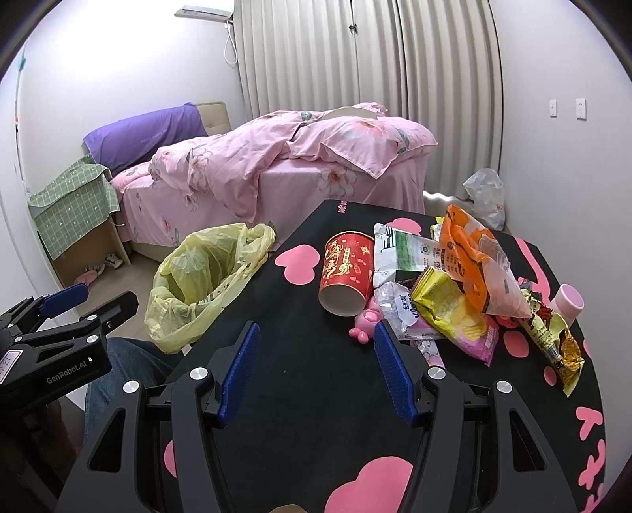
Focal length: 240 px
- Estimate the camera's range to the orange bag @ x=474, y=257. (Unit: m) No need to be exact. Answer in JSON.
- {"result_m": 0.20}
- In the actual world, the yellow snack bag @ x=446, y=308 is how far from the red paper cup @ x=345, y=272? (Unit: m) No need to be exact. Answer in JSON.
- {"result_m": 0.11}
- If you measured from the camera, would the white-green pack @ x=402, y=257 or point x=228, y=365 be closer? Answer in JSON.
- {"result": "point x=228, y=365"}
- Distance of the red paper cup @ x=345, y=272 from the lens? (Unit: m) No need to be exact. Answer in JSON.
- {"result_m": 0.25}
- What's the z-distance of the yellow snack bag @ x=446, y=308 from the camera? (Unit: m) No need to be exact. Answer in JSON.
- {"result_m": 0.22}
